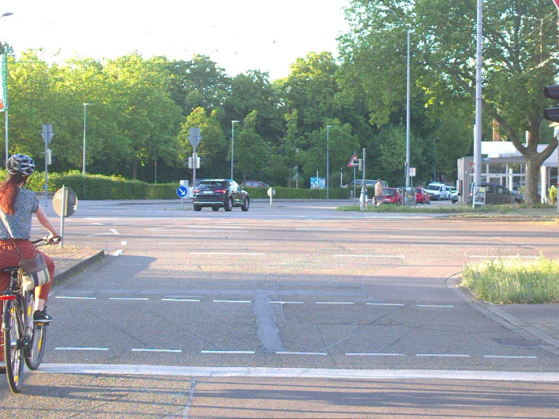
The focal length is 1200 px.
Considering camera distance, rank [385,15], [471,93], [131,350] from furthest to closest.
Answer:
[471,93]
[385,15]
[131,350]

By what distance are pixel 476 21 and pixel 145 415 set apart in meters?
59.1

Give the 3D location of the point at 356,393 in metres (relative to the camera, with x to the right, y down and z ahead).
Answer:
(0.60, 1.41, 9.25)

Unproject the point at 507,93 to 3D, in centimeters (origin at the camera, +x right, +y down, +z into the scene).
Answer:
(1249, -632, 6555)

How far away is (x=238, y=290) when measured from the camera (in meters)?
17.5

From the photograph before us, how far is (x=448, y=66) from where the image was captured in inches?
2552

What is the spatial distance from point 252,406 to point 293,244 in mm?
19344

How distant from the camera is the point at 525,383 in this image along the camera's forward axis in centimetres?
993

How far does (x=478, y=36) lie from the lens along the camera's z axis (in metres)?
64.9

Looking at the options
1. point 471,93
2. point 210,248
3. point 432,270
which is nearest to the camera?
point 432,270

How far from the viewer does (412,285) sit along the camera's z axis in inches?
757

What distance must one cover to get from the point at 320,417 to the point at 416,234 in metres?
24.4

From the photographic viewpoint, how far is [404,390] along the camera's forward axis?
31.1ft

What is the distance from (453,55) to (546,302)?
4768cm

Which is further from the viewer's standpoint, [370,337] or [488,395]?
[370,337]

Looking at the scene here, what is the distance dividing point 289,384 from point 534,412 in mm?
2090

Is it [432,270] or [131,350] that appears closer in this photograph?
[131,350]

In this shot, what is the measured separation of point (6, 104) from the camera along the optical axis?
258 feet

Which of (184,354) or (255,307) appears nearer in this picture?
(184,354)

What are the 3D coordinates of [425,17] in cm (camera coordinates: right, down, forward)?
(792, -1034, 6503)

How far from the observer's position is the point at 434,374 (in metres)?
10.3

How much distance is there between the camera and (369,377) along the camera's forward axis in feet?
33.3

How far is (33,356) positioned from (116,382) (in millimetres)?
685
